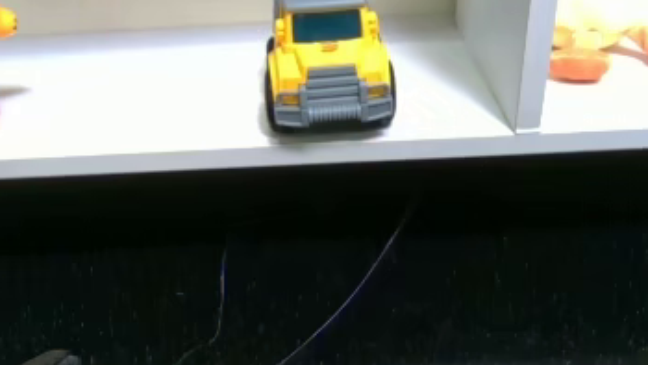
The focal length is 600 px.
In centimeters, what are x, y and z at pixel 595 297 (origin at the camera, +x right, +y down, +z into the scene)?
(15.1, 6.4, 32.8)

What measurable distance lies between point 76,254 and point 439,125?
0.25 meters

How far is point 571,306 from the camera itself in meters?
0.32

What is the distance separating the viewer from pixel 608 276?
34.1 centimetres

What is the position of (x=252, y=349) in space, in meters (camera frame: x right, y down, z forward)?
(-0.037, 0.087, 0.310)

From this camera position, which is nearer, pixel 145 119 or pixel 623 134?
pixel 623 134

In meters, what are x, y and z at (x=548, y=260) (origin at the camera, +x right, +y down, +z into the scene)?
(0.136, 0.047, 0.358)

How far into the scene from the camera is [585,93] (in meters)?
0.32

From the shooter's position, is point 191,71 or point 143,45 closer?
point 191,71

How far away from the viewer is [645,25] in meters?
0.36

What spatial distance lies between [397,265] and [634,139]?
0.15m

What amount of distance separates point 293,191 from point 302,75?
17.0 centimetres

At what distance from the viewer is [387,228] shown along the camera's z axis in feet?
1.29

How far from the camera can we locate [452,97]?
1.078 feet

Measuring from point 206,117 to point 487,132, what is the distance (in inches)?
5.77

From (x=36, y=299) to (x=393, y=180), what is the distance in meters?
0.25

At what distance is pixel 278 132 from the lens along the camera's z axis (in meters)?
0.30

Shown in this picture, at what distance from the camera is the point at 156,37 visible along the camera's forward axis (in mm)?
443

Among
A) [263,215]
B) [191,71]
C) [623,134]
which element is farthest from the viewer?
[263,215]

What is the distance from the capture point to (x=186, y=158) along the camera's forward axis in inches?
11.83

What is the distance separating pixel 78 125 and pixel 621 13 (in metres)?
0.32

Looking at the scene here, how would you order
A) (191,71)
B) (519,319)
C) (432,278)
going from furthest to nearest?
(191,71), (432,278), (519,319)
